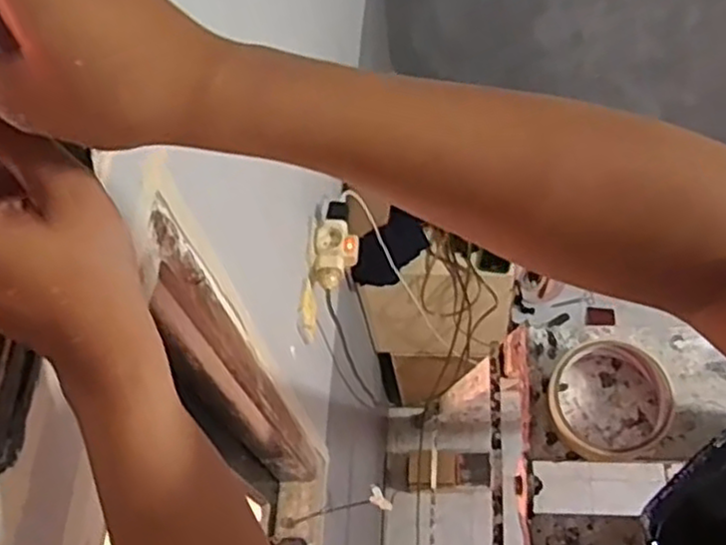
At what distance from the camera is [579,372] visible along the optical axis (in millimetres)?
526

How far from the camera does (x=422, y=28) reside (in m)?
2.229

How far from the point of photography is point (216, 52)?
30.2 centimetres

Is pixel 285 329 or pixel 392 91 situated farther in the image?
pixel 285 329

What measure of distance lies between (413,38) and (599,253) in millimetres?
2034

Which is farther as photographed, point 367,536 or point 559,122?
point 367,536

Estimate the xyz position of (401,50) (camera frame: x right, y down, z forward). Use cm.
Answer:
(12.0, -67.2, 226.2)

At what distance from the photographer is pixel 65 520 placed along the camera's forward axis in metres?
0.430

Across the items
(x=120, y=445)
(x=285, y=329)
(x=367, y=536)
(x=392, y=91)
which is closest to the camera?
(x=392, y=91)

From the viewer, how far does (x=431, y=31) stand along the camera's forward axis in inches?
88.23

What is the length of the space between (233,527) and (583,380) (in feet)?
0.914

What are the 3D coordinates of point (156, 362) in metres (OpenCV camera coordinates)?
(-0.101, 0.044, 0.355)

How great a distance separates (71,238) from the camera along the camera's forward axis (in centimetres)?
32.6

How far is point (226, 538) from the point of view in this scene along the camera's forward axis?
0.372m

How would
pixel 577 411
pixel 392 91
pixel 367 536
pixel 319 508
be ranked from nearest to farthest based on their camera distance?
pixel 392 91 < pixel 577 411 < pixel 319 508 < pixel 367 536

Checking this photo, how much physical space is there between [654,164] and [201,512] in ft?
0.899

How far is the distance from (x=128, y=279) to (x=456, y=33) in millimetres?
2079

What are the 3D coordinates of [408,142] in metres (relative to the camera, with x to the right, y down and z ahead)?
(0.019, -0.054, 0.308)

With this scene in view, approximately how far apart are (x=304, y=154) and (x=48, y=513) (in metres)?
0.262

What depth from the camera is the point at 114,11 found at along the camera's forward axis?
0.964 ft

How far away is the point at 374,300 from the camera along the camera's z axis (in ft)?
5.672

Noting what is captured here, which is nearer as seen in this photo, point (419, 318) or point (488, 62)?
point (419, 318)
